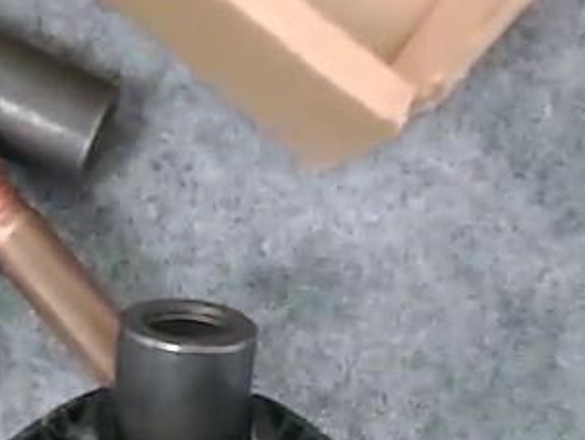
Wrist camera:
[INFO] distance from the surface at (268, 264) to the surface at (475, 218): 38 millimetres
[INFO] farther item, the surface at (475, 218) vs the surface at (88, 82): The surface at (475, 218)
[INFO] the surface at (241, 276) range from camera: 147 millimetres
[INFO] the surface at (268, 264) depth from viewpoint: 148 millimetres
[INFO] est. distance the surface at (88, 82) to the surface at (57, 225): 25 millimetres
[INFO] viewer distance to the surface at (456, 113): 157 millimetres
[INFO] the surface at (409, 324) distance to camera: 152 millimetres
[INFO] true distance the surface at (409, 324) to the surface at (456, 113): 38 millimetres
